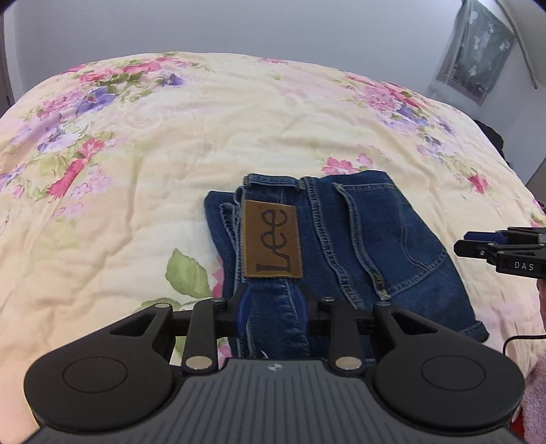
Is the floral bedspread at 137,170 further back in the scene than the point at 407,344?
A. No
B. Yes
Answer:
B. Yes
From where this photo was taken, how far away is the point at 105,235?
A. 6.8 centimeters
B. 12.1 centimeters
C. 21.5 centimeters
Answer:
C. 21.5 centimeters
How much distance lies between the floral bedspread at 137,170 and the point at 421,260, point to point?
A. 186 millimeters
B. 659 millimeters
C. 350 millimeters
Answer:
C. 350 millimeters
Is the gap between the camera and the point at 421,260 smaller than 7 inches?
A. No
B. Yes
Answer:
A. No
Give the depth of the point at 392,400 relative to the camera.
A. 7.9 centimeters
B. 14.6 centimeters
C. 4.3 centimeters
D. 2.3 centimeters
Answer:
C. 4.3 centimeters
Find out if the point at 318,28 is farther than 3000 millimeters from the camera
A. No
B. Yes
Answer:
A. No
